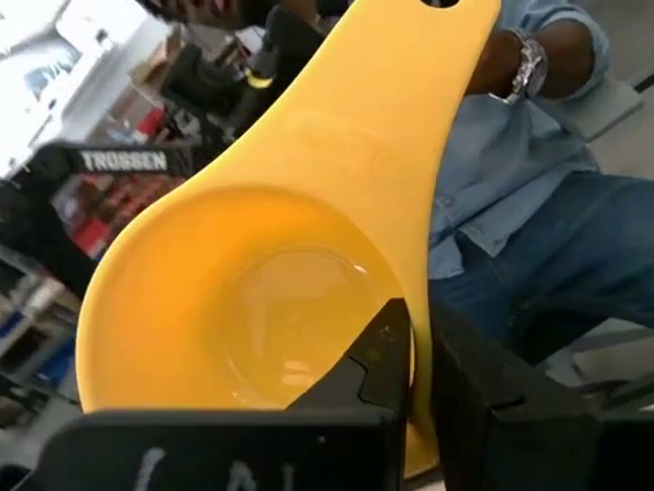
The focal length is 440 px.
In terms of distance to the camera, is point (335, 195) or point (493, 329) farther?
point (493, 329)

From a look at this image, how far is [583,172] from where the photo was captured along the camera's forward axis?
0.696 metres

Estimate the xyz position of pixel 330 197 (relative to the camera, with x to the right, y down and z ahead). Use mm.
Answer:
(1, -10, 94)

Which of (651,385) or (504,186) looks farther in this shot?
(504,186)

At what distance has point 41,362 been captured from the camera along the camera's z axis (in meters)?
3.791

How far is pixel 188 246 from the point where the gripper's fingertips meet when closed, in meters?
0.059

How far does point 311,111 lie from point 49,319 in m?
4.253

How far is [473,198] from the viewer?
0.745 m

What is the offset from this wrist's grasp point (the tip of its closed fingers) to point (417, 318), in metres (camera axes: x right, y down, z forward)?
(-0.004, -0.006, -0.021)

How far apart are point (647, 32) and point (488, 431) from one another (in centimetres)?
248.0

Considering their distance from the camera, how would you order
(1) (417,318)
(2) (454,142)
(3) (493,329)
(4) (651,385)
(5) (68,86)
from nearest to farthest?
(1) (417,318) → (4) (651,385) → (3) (493,329) → (2) (454,142) → (5) (68,86)

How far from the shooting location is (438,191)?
781 mm

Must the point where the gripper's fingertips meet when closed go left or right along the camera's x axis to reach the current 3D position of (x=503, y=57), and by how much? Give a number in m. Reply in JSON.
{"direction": "right", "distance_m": 0.180}

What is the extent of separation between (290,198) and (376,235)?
2.2 centimetres

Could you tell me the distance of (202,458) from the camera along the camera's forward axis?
0.118ft

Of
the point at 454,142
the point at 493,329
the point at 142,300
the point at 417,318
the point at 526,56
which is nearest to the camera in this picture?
the point at 417,318

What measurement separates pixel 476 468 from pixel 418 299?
0.107ft

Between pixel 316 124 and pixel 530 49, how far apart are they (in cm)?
50.6

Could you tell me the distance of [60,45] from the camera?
3.860 m

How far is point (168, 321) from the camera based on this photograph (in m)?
0.121

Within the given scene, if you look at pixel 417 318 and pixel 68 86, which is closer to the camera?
pixel 417 318

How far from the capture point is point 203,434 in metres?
0.036

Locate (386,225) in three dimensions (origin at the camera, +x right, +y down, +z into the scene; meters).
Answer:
(0.013, -0.004, 0.092)

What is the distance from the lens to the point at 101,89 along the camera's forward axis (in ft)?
13.040

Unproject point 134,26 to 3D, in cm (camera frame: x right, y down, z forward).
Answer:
(-160.5, -183.8, 388.9)

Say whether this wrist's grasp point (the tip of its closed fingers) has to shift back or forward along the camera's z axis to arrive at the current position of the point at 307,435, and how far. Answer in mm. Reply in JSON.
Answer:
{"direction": "back", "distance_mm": 73}

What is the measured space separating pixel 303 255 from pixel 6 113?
4.694 m
